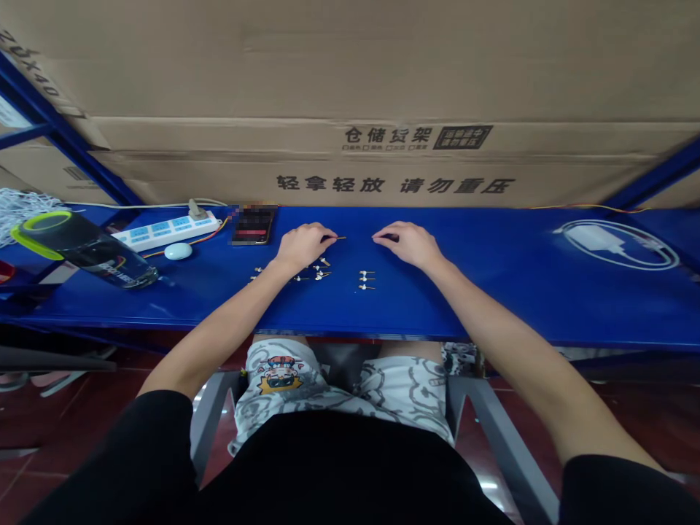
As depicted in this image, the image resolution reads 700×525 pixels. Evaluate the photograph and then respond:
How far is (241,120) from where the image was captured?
36.0cm

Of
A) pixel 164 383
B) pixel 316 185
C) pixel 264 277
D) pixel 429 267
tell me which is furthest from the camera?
pixel 316 185

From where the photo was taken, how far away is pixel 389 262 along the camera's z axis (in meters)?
0.442

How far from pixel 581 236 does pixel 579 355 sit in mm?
947

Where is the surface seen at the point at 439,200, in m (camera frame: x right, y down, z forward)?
(0.203, -0.189, 0.571)

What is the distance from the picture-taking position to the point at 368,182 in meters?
0.500

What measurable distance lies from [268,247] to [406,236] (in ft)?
0.884

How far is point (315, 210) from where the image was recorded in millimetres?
561

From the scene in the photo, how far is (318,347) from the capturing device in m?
0.641

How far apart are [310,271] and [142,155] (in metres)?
0.447

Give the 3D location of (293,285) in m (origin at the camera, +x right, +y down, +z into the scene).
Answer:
(-0.099, 0.055, 0.396)

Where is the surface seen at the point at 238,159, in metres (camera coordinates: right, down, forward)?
(-0.217, -0.265, 0.426)

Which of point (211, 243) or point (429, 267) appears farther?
point (211, 243)

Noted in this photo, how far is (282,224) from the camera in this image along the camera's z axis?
51.4 cm

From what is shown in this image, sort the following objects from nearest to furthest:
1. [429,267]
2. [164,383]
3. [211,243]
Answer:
[164,383], [429,267], [211,243]

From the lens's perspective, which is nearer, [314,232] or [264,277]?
[264,277]

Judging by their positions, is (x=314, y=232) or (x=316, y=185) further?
(x=316, y=185)

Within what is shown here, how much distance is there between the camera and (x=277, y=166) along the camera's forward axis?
44.8cm

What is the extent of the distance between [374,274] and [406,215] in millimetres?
272

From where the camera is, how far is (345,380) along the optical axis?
1.918 feet

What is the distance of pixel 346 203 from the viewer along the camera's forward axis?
55.8 cm

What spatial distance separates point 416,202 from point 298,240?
1.111 feet

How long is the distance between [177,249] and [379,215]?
1.497ft
